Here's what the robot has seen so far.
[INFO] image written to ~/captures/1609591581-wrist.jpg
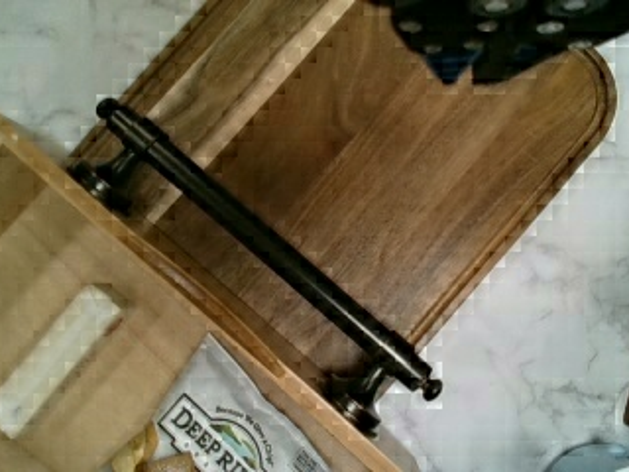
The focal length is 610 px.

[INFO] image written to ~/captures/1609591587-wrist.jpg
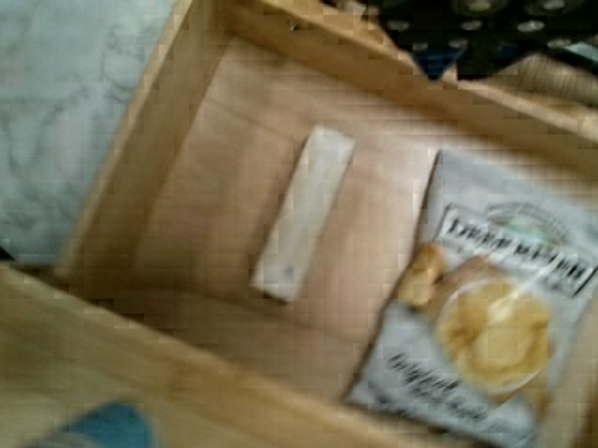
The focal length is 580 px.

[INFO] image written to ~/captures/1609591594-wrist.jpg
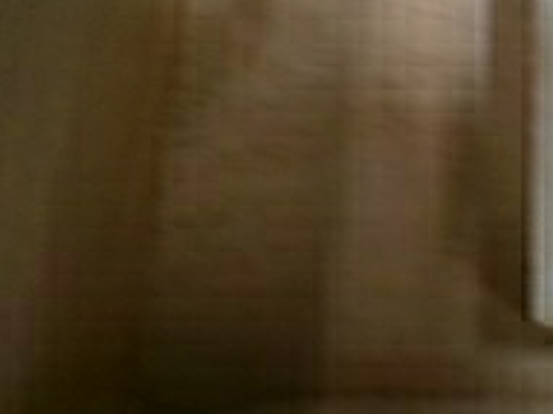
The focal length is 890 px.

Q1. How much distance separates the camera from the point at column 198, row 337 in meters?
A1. around 0.210 m

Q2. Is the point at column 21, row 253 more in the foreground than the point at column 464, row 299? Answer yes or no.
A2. yes

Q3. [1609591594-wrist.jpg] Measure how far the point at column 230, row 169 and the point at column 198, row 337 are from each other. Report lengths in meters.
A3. around 0.040 m

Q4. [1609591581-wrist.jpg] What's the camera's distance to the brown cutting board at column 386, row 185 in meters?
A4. around 0.474 m

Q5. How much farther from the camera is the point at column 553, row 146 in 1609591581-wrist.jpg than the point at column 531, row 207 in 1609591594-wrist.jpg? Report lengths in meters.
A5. 0.264 m

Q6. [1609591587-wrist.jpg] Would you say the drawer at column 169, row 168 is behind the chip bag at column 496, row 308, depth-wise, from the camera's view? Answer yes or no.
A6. yes

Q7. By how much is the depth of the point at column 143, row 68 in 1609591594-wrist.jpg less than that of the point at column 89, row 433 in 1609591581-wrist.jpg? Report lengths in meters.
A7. 0.271 m

